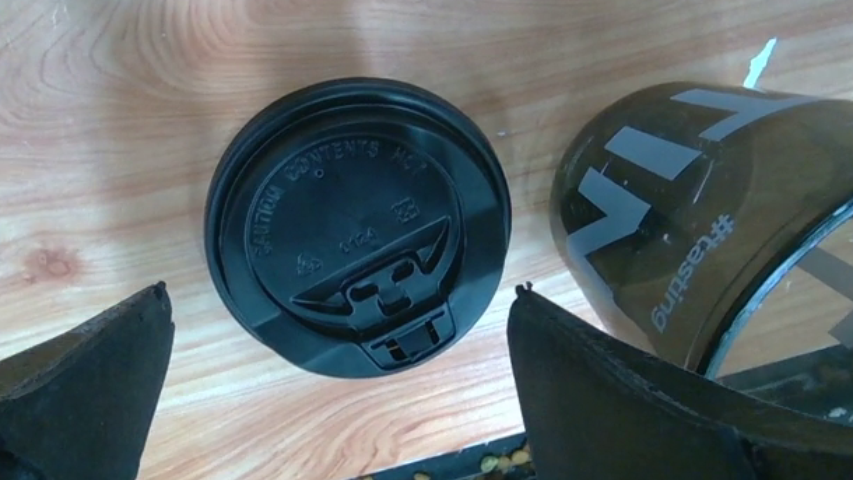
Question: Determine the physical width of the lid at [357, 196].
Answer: 8.1 centimetres.

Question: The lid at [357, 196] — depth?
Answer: 15.2 centimetres.

